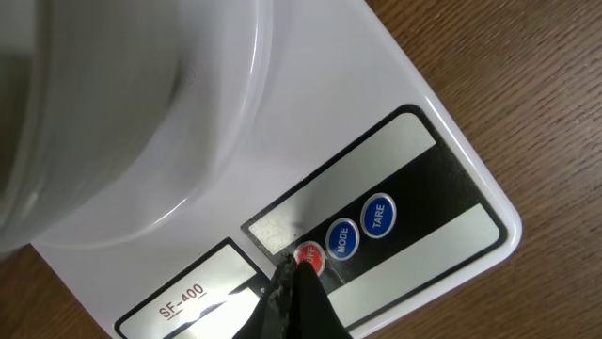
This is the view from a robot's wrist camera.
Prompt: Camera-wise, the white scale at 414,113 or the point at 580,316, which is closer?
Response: The white scale at 414,113.

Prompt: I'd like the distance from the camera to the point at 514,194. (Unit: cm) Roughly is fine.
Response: 11 cm.

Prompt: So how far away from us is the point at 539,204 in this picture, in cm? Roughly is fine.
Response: 11 cm.

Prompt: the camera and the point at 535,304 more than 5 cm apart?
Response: Yes.

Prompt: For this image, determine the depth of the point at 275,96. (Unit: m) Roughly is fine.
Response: 0.09 m.

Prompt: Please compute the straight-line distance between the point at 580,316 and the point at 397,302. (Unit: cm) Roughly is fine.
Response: 7 cm.

